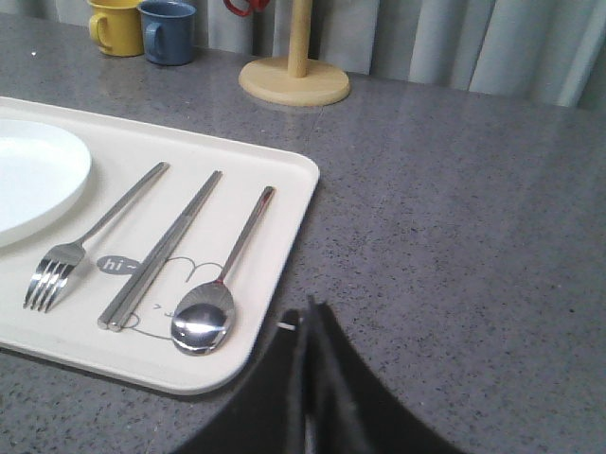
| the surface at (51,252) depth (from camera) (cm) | 31.3 |
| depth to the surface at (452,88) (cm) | 67.1 |
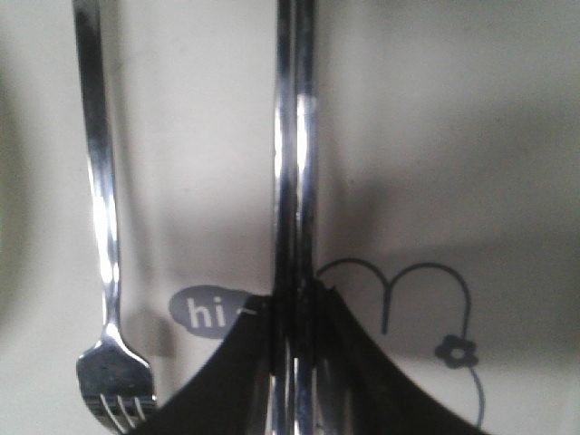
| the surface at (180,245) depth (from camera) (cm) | 13.4 |
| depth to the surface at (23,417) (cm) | 16.0 |
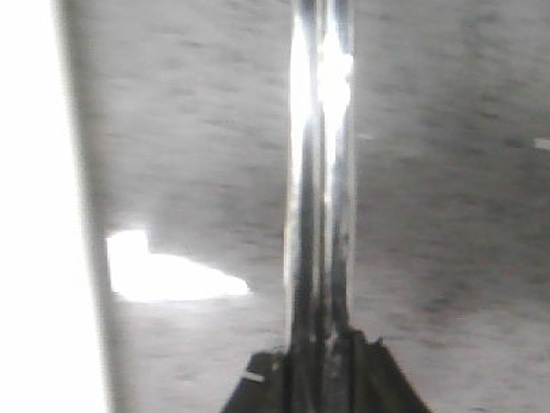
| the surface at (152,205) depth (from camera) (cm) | 19.7 |
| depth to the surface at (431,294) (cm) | 19.8 |
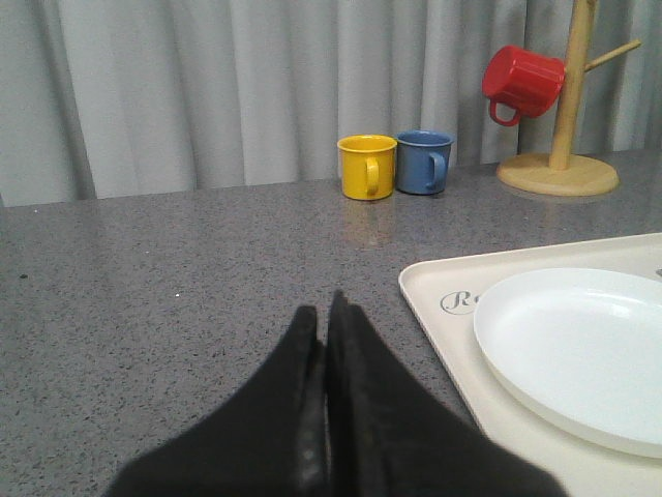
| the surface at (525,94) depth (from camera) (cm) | 61.1 |
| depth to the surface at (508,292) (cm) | 41.0 |
